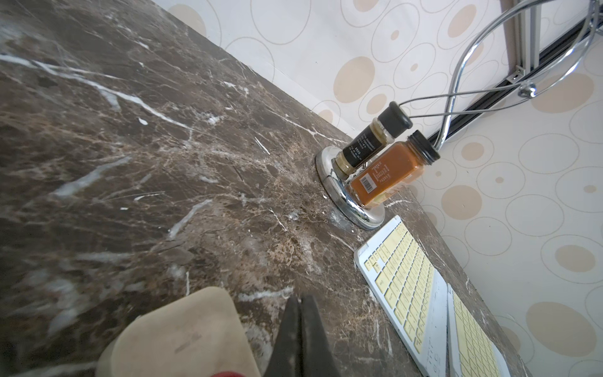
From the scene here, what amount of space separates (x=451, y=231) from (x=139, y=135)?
82.1cm

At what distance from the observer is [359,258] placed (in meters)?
0.245

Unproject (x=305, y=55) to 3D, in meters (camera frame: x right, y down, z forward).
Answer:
(0.013, -0.249, 0.423)

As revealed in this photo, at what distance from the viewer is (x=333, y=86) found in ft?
1.623

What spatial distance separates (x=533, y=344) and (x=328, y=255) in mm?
688

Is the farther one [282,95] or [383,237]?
[282,95]

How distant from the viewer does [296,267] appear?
7.14 inches

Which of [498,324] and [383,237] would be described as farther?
[498,324]

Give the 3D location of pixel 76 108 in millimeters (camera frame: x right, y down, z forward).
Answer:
(-140, -47, 133)

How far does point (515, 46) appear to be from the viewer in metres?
0.552

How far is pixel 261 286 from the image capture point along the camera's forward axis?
0.490 ft

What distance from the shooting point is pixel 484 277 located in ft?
1.974

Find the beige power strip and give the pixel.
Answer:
[182, 336]

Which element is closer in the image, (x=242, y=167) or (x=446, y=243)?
(x=242, y=167)

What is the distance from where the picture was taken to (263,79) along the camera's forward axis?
14.97 inches

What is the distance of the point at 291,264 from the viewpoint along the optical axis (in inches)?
7.05

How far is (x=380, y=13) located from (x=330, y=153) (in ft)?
0.951

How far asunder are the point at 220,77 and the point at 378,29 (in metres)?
0.347
